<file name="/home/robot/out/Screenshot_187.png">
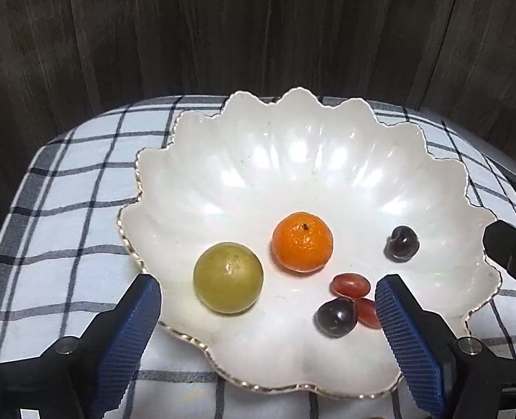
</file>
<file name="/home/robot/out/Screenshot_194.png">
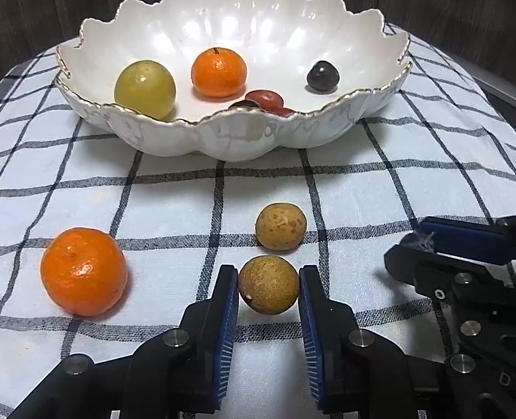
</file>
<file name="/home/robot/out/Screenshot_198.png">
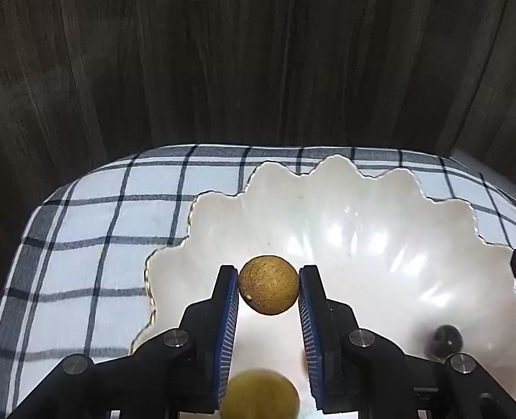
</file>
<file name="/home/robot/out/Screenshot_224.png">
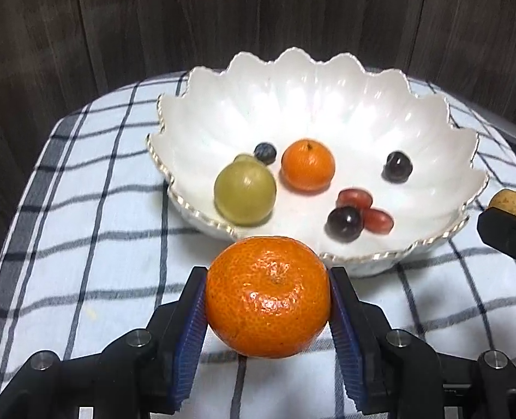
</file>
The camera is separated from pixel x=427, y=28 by 494 millimeters.
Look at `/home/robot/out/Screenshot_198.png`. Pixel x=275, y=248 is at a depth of 273 millimeters.
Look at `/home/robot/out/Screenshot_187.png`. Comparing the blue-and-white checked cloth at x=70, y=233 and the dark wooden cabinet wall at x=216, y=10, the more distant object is the dark wooden cabinet wall.
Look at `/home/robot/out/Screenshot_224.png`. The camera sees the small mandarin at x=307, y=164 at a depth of 269 millimeters.
